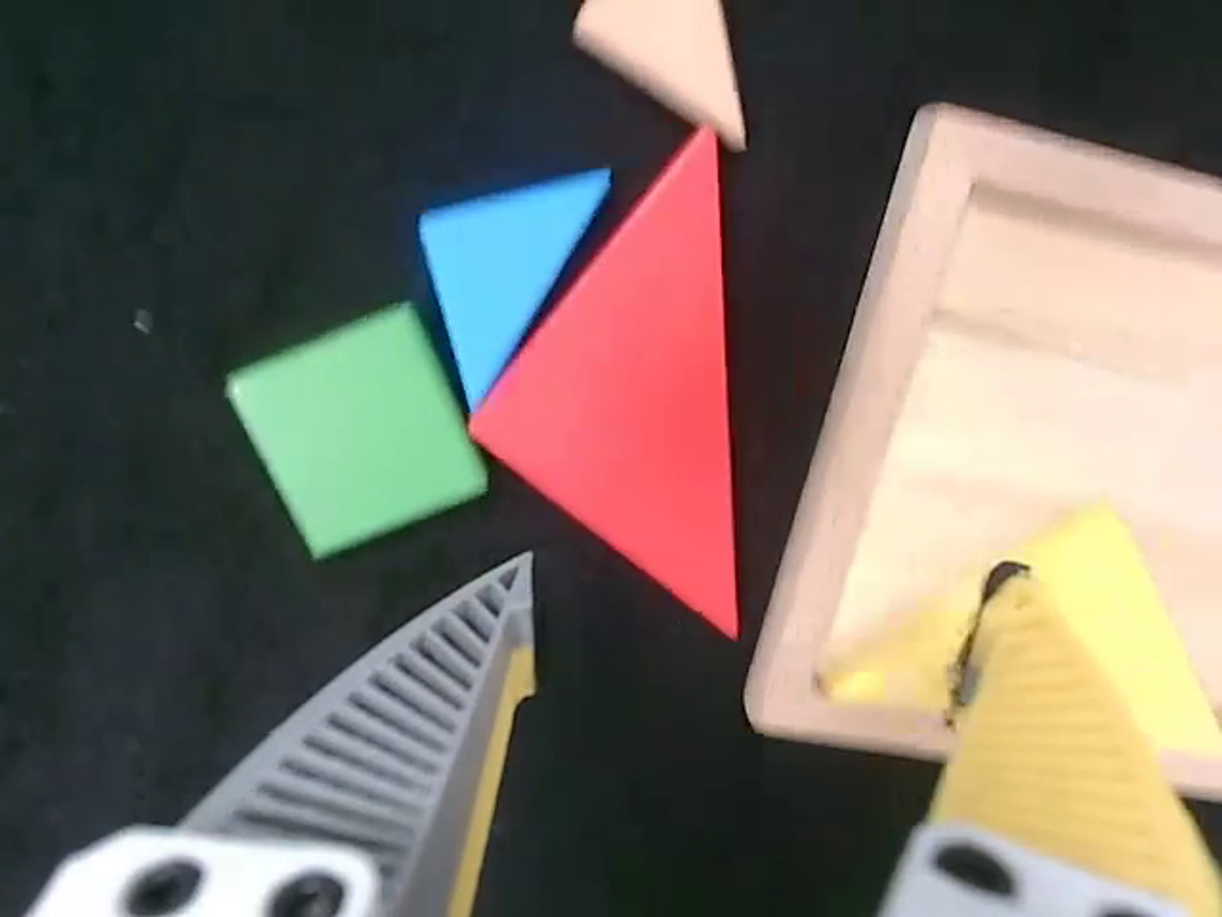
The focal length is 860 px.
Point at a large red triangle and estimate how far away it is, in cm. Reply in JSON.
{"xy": [640, 404], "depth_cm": 16.0}
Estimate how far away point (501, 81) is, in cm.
15.0
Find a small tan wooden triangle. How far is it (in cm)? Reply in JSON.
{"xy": [659, 48], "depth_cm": 14.5}
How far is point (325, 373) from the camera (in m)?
0.15
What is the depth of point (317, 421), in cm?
15.4
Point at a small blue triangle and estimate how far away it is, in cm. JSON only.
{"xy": [506, 249], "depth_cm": 14.9}
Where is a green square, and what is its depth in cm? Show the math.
Location: (358, 430)
Edges: (315, 338), (397, 527)
Size in the image = √((397 − 315)² + (527 − 338)²) = 206 px
Real size ≈ 3.7 cm
Distance = focal length × real size / size in the image = 860 × 3.7 / 206 = 15.4 cm
